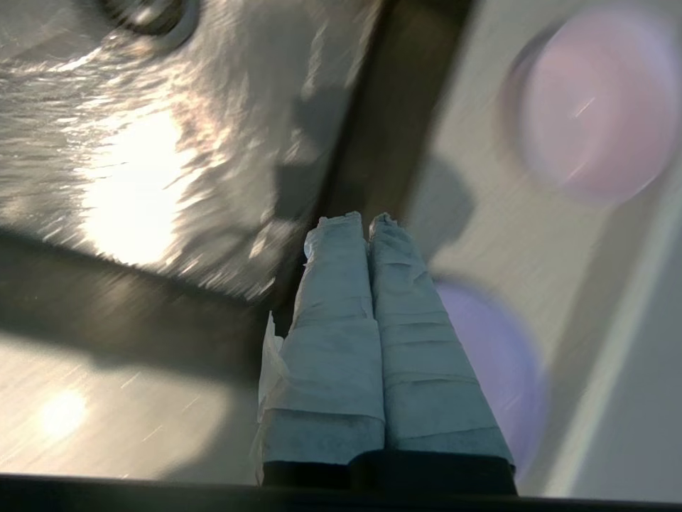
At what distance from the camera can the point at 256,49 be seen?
441mm

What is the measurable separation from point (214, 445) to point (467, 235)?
0.230 m

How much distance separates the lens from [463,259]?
0.337 meters

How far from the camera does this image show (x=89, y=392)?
27.7 cm

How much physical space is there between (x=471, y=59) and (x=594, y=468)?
1.040 ft

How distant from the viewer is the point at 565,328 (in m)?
0.361

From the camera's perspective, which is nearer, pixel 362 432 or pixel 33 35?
pixel 362 432

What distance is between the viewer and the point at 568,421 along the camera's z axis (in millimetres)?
351

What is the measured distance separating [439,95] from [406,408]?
0.947 feet

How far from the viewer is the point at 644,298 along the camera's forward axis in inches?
13.86

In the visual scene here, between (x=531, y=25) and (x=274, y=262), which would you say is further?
(x=274, y=262)

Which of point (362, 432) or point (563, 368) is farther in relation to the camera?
point (563, 368)

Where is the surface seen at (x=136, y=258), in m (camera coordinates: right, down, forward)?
(-0.204, 0.002, 0.443)

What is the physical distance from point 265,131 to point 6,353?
29.2 cm

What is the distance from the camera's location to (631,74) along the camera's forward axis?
32.5 centimetres

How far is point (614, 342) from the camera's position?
35.0 cm

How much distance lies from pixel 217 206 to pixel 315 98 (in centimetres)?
14.6

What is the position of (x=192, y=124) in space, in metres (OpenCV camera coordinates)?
(-0.146, -0.129, 0.441)

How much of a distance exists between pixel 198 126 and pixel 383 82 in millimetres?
183

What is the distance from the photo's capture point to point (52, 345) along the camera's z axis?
282 millimetres

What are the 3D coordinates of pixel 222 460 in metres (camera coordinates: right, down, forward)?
(-0.080, 0.137, 0.301)

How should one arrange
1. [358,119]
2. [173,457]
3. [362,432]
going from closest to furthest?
[362,432]
[173,457]
[358,119]

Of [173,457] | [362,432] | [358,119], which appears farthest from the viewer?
[358,119]
